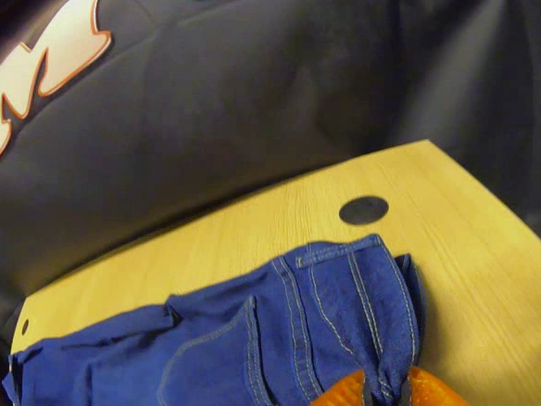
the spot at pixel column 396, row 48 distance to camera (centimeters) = 33.7
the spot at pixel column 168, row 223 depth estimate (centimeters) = 48.0
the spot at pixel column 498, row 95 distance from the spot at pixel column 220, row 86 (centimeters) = 42.6
